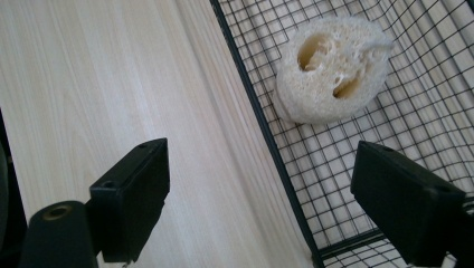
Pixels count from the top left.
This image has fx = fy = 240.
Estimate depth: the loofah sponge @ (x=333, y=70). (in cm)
Around 14.5 centimeters
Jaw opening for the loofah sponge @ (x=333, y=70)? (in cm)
Around 5.9 centimeters
